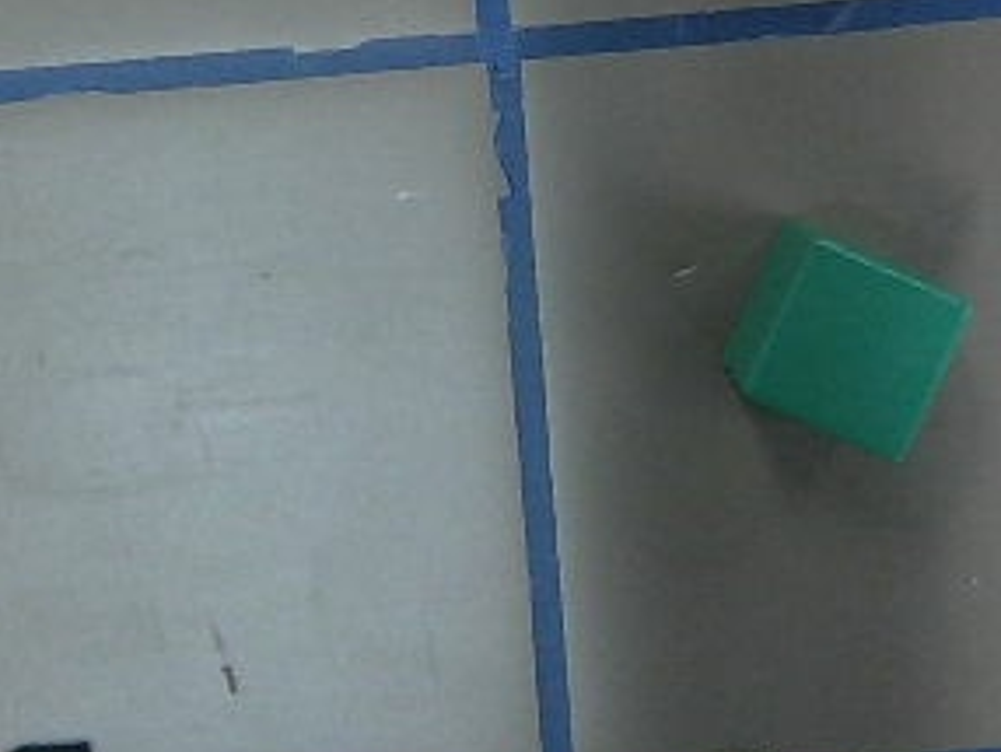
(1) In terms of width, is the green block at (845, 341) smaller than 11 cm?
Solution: yes
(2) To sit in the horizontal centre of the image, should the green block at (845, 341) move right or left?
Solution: left
